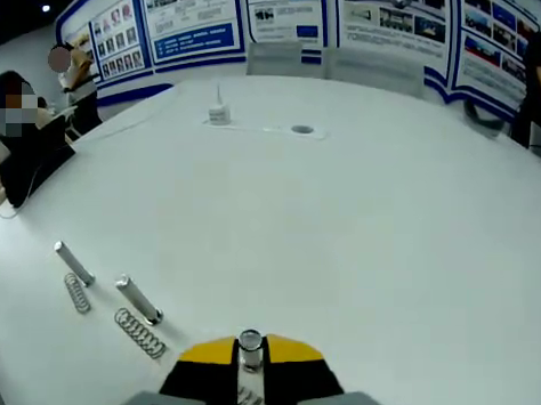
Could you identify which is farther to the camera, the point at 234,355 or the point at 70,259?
the point at 70,259

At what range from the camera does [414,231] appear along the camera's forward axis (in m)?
0.23

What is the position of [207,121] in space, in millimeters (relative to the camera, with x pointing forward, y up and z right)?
(506, 185, -139)

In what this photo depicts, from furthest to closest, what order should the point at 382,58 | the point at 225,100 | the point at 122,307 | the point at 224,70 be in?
the point at 224,70 > the point at 382,58 > the point at 225,100 > the point at 122,307

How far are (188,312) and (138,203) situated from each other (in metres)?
0.18

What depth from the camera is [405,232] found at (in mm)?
233

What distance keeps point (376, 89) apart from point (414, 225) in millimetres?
766

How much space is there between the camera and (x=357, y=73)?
0.83 meters

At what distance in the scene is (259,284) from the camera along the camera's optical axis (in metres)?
0.19

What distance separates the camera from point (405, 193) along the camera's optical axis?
285mm

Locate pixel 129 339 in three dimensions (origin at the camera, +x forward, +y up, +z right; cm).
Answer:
(14.7, -11.0, -11.4)

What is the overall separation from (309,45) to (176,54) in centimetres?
142.4

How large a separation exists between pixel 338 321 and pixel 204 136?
1.288 feet

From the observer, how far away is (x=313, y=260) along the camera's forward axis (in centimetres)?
21.1

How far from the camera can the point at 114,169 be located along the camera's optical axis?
37.2 centimetres

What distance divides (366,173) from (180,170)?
0.27 metres

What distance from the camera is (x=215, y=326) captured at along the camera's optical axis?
0.532 feet

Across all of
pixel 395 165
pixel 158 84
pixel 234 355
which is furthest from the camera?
pixel 158 84

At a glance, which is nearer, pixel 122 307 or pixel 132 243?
pixel 122 307

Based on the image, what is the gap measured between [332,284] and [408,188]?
0.638 ft

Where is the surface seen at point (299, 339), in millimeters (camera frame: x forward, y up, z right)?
(154, -99, 23)

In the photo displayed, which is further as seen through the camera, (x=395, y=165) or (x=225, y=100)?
(x=225, y=100)

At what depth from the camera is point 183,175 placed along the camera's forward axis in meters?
0.33
